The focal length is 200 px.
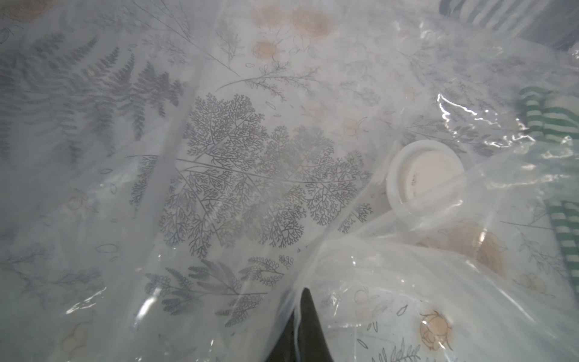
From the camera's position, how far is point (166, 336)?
0.330 ft

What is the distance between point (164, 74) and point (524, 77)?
33.7 cm

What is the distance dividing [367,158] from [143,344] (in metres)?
0.165

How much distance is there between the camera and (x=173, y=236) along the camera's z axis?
115 millimetres

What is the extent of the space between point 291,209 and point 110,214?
103mm

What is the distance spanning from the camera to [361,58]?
0.599 ft

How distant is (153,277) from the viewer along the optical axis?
0.353 ft

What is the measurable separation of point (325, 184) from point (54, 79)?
191 mm

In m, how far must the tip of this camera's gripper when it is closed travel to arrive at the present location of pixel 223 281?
0.041

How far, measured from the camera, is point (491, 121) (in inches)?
7.09

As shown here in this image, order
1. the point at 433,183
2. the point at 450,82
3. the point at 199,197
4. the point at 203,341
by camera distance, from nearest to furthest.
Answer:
the point at 203,341 → the point at 199,197 → the point at 433,183 → the point at 450,82

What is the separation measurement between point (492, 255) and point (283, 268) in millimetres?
147

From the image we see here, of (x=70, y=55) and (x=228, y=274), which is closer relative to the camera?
(x=228, y=274)

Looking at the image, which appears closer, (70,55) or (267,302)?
(267,302)

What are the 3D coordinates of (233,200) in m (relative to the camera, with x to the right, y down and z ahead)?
(-0.036, 0.011, 0.127)

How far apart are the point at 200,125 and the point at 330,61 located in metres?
0.120

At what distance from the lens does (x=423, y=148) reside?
0.159 meters

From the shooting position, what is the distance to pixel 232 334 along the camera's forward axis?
0.105 metres

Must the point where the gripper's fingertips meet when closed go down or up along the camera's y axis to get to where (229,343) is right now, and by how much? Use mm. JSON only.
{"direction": "down", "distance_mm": 27}

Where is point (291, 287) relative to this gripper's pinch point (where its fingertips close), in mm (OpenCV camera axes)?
(0, 7, 21)

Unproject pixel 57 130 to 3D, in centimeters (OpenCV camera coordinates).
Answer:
(-14.4, -2.9, 12.4)

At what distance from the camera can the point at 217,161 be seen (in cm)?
13.3

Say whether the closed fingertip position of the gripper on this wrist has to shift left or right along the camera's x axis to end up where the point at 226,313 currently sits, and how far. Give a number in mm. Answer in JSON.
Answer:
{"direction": "left", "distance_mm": 35}

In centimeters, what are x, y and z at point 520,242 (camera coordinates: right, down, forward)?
(16.5, 4.2, 14.6)

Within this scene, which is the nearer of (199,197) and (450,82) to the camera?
(199,197)

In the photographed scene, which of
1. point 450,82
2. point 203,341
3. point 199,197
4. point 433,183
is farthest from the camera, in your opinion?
point 450,82

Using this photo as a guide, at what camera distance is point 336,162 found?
14.6 cm
